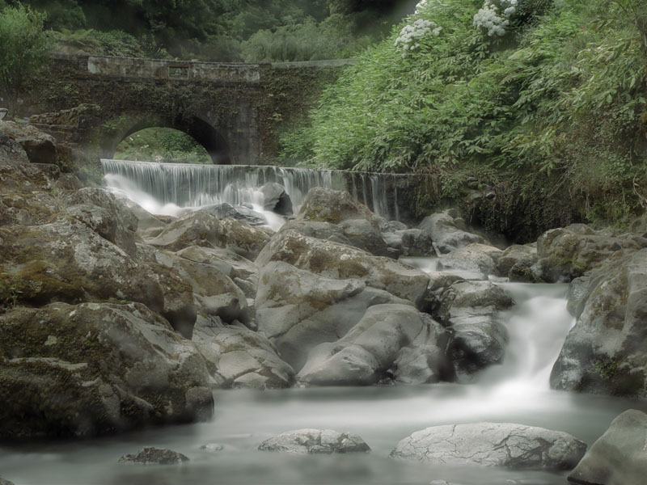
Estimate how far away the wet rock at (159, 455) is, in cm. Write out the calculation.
Endpoints: (120, 457), (189, 459)
Actual size ≈ 37.8 cm
Size in the image = √((189 − 120)² + (459 − 457)²) = 69 px
Focal length ≈ 750 px
Depth = focal length × actual size / size in the image = 750 × 37.8 / 69 = 410.9 cm
